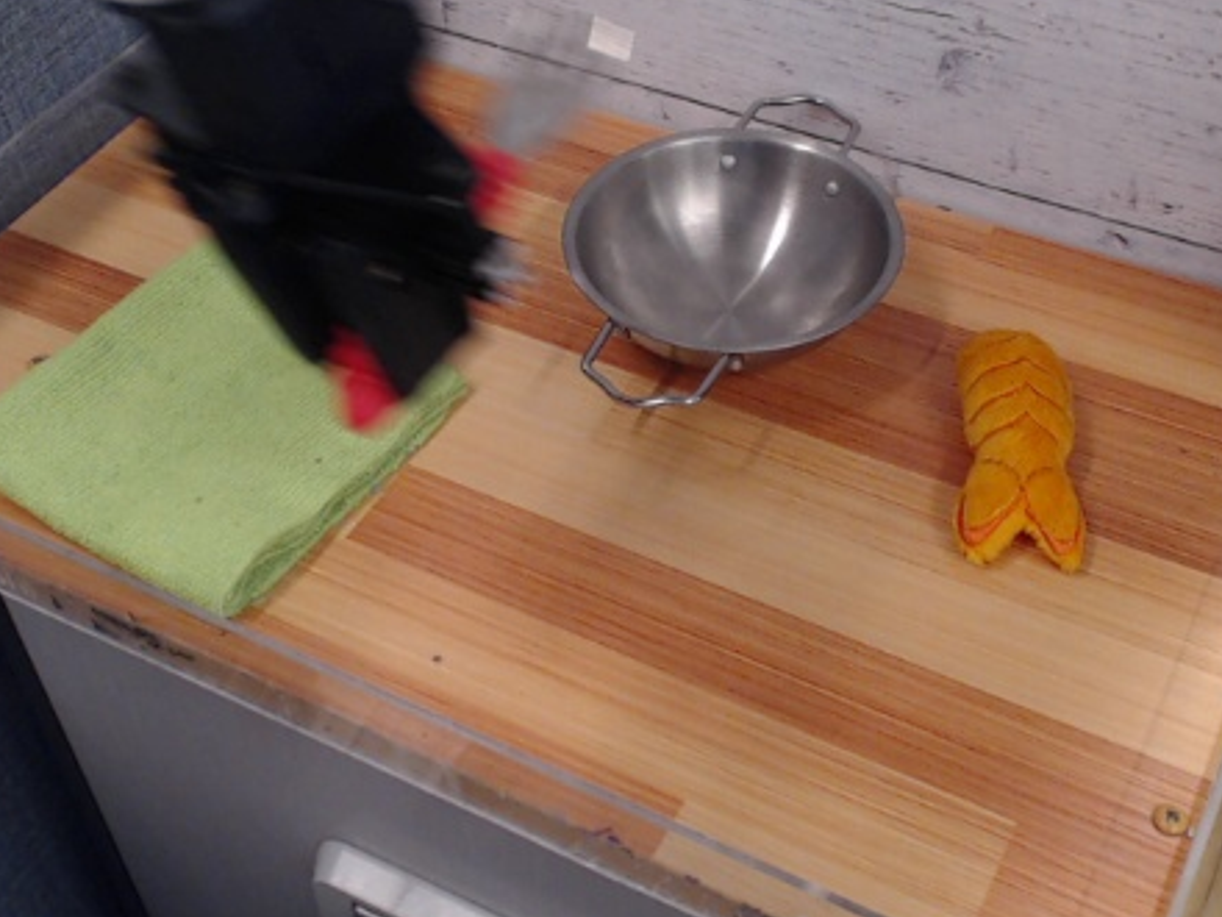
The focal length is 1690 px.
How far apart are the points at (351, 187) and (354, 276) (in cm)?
2.2
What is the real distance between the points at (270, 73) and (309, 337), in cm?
8.5
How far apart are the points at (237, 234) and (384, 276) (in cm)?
4.1
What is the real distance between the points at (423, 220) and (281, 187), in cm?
3.9
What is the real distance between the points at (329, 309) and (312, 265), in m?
0.01
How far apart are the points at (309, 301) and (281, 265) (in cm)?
1.4
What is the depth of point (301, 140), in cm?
33.2
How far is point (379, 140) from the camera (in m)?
0.33
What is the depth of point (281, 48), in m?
0.32
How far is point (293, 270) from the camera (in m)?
0.38
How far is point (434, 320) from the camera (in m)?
0.38
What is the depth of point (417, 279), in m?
0.35
